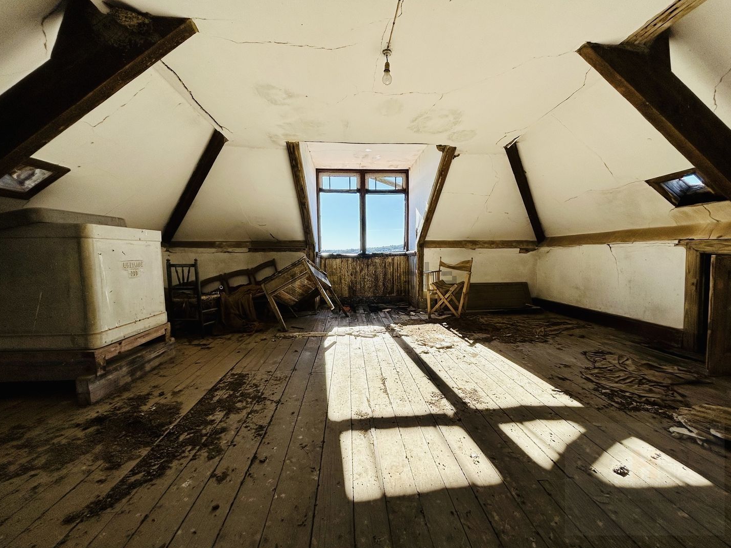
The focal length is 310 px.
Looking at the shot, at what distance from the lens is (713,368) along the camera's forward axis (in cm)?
260

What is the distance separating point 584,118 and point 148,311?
4754 mm

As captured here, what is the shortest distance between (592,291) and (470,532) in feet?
15.2

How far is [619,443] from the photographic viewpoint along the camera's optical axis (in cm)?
172

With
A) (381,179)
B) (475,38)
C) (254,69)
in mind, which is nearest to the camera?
(475,38)

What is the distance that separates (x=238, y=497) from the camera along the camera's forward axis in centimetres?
141

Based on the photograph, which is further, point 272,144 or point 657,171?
point 272,144

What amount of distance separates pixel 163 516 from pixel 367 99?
3412 millimetres

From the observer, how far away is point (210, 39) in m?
2.30

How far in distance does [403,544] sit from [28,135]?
117 inches

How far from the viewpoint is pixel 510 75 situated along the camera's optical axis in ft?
8.74

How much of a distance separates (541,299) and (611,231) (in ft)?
6.22

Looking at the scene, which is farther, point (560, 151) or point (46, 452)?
point (560, 151)

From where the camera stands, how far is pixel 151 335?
3019 millimetres

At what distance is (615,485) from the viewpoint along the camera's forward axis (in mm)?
1421

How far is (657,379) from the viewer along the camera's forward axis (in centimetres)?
255

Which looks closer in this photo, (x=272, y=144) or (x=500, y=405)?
(x=500, y=405)

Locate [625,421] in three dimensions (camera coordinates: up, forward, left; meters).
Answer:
(-0.96, 1.95, -1.71)

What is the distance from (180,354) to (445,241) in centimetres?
463

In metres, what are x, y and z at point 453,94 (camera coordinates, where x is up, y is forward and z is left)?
(1.74, 2.96, -0.86)

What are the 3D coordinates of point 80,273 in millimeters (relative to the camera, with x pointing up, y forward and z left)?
(2, 2295, 2093)

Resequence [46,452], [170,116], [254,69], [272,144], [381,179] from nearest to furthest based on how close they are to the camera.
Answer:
[46,452] → [254,69] → [170,116] → [272,144] → [381,179]

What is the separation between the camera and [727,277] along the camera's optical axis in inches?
101
